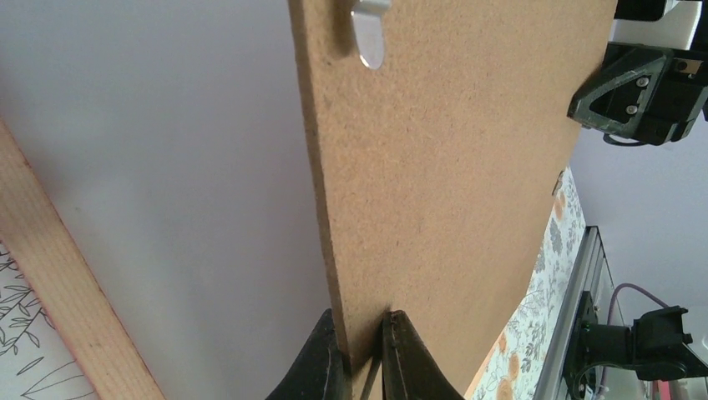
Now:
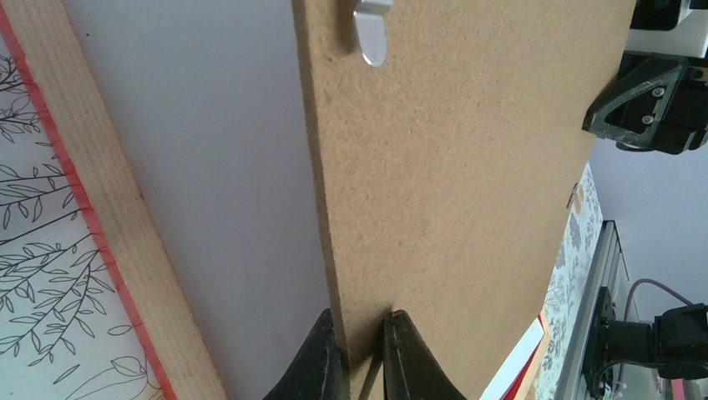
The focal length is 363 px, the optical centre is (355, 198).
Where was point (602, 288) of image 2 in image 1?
[584, 293]
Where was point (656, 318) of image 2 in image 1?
[635, 321]
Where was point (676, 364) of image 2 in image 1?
[653, 365]
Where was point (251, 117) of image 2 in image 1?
[220, 124]
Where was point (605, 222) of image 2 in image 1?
[588, 227]
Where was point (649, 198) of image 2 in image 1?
[630, 204]
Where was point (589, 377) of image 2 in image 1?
[570, 379]
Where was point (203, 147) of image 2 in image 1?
[171, 152]
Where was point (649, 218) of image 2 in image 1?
[630, 224]
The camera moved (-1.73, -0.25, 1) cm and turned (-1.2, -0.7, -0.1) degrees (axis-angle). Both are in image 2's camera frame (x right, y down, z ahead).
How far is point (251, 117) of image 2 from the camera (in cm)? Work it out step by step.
Match in image 1: (220, 124)
Lens distortion: small
Corrected for the turn = (220, 124) rotated by (1.2, 0.7, 0.1) degrees = (225, 116)
Parallax in x = 225 − 251 = -26 px
Pixels from centre = 225 − 355 = -130 px
Depth = (focal length × move right − pixels from centre × move ahead) ÷ parallax = (363 × (-1.73) − (-130) × 1) ÷ (-26) = (-627.99 − (-130)) ÷ (-26) = -497.99 ÷ (-26) = 19.2 cm
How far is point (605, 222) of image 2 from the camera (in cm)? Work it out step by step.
Match in image 1: (588, 227)
Lens distortion: small
Corrected for the turn = (588, 227) rotated by (1.2, 0.7, 0.1) degrees = (594, 220)
Parallax in x = 594 − 605 = -11 px
Pixels from centre = 594 − 355 = 239 px
Depth = (focal length × move right − pixels from centre × move ahead) ÷ parallax = (363 × (-1.73) − 239 × 1) ÷ (-11) = (-627.99 − 239) ÷ (-11) = -866.99 ÷ (-11) = 78.8 cm
